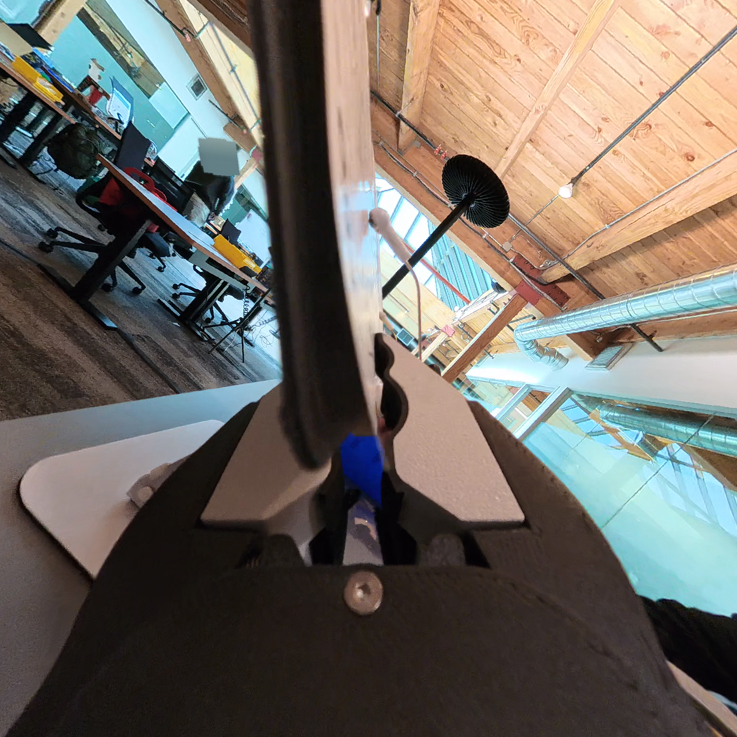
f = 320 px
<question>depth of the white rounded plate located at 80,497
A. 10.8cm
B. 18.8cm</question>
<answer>B.</answer>
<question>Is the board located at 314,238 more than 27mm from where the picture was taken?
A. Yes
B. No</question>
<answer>A.</answer>
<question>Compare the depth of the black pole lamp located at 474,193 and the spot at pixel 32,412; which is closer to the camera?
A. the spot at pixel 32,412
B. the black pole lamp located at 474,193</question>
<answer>A.</answer>
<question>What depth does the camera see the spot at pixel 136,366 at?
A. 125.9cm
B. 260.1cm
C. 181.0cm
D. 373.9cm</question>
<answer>C.</answer>
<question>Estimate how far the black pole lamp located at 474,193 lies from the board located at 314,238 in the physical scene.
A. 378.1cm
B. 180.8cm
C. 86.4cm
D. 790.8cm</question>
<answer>B.</answer>
